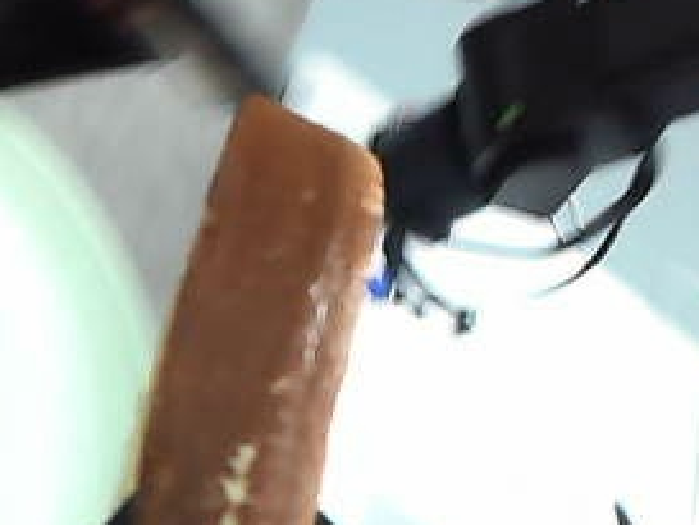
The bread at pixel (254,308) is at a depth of 9.3 cm.
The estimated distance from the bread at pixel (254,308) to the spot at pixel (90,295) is 22.8 cm.
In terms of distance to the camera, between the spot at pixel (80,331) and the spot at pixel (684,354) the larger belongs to the spot at pixel (684,354).
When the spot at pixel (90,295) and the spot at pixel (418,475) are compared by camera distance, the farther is the spot at pixel (418,475).
